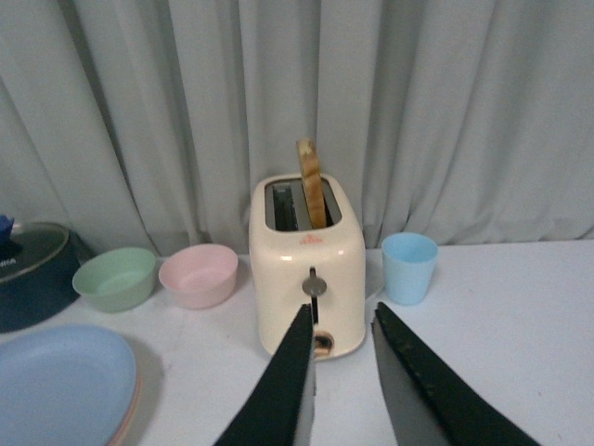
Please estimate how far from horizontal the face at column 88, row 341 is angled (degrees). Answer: 51 degrees
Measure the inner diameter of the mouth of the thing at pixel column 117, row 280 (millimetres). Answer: 106 mm
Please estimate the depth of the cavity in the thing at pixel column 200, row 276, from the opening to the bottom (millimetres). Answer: 42 mm
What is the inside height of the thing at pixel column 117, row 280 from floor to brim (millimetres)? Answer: 42 mm
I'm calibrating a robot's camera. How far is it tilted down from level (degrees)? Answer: 30 degrees
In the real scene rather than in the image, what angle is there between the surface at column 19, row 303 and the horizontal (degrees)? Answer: 87 degrees
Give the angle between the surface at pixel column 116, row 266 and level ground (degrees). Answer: 61 degrees
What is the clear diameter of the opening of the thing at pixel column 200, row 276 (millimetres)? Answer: 106 mm
